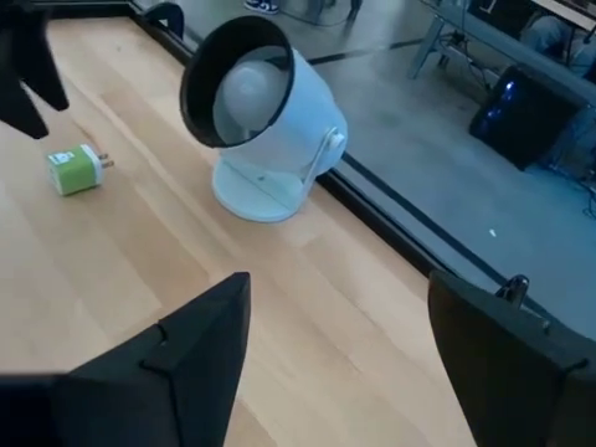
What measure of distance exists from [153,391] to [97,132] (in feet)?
1.514

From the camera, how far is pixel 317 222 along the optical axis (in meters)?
0.450

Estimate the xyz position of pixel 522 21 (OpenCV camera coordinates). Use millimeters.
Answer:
(1458, -1313, 2565)

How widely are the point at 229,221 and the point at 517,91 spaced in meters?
2.622

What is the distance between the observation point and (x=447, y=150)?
2.471 metres

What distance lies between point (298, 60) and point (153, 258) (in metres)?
0.209

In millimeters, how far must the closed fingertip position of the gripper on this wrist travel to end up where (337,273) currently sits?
303

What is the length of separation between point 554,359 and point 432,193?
7.140ft

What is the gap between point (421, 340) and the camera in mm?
382

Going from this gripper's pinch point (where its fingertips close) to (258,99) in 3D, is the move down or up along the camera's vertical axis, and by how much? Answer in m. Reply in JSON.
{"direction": "up", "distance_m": 0.119}

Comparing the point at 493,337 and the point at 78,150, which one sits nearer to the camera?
the point at 493,337

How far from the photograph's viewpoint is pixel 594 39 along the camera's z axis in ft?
7.882

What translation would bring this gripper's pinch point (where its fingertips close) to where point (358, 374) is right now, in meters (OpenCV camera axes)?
(0.038, 0.109, 0.231)

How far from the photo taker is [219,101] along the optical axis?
14.56 inches

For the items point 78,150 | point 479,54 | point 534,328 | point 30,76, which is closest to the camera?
point 534,328

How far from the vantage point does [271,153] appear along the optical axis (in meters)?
0.340

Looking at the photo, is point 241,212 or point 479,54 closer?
point 241,212

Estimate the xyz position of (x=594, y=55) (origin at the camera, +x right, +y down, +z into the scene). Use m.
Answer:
(1.842, -1.046, 2.442)

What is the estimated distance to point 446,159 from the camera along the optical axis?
239.5 centimetres

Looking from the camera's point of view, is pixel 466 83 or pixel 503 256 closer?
pixel 503 256

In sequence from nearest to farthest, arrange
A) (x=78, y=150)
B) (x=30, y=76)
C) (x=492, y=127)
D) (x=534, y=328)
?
(x=534, y=328) < (x=30, y=76) < (x=78, y=150) < (x=492, y=127)

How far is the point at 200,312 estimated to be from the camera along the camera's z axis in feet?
0.262

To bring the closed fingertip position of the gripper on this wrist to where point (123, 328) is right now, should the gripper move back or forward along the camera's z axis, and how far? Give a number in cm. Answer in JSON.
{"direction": "forward", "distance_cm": 20.2}

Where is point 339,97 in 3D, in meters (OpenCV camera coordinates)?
(0.263, -0.796, 2.536)

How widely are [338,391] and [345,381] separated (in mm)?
11

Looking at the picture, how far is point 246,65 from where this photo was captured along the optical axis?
33.8 centimetres

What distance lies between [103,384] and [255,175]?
41.8cm
